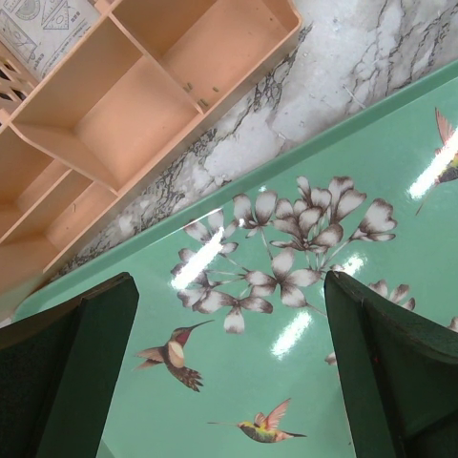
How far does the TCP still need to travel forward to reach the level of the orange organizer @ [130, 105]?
approx. 0.152 m
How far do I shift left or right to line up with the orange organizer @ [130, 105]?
left: 0.073 m
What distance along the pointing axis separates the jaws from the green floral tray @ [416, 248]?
approx. 0.090 m
